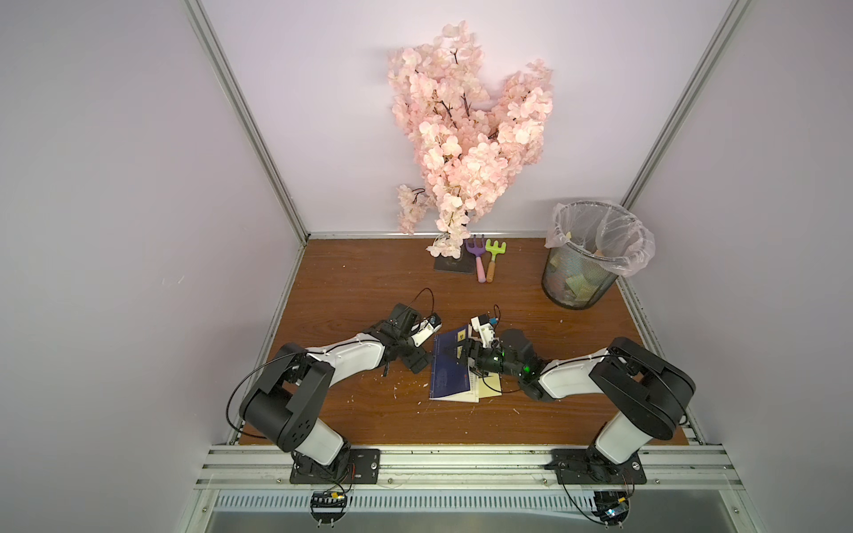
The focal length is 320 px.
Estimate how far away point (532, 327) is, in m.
0.99
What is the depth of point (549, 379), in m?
0.64
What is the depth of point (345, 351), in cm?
56.4
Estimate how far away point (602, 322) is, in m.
1.00
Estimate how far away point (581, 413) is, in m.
0.83
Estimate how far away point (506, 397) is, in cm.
85.8
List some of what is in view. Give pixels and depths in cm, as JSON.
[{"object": "clear plastic bin liner", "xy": [606, 234], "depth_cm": 95.7}, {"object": "pink cherry blossom tree", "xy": [461, 153], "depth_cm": 67.4}, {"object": "purple fork pink handle", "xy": [476, 250], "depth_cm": 118.4}, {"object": "green rake wooden handle", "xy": [494, 248], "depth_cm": 118.4}, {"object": "black mesh trash bin", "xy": [591, 245], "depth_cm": 103.3}]
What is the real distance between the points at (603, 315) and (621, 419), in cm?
52.8
